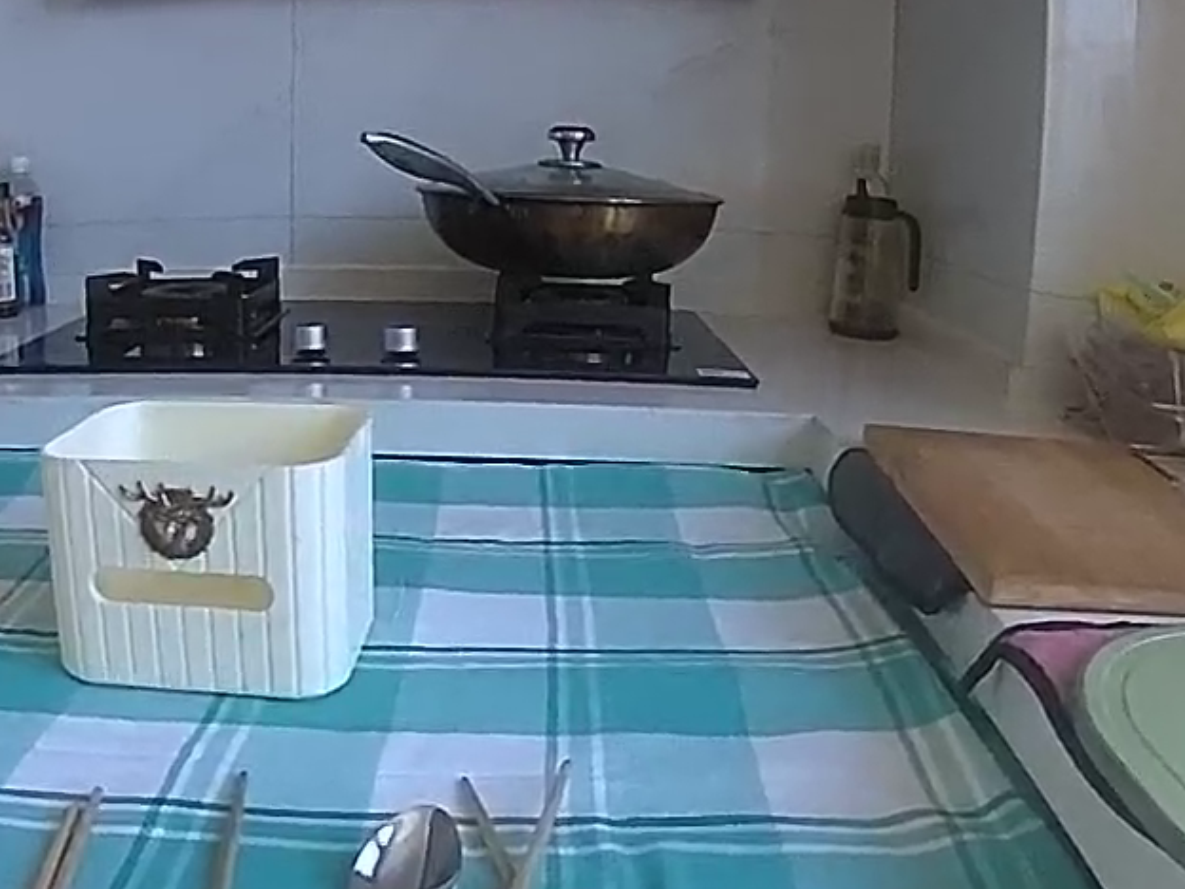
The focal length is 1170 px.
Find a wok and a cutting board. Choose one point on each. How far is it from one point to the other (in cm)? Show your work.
Wok: at (574, 219), depth ≈ 106.8 cm
Cutting board: at (1037, 519), depth ≈ 63.5 cm
Offset across the image ≈ 38.3 cm
Depth offset = 106.8 − 63.5 = 43.3 cm
Total distance = √(offset across the image² + depth offset²) = √(38.3² + 43.3²) = 57.8 cm
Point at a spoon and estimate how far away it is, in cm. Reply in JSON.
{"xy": [405, 870], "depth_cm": 42.7}
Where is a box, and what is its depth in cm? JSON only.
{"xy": [215, 544], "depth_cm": 55.6}
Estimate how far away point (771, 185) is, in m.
1.42
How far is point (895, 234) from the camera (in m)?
1.28
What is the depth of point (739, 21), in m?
1.35
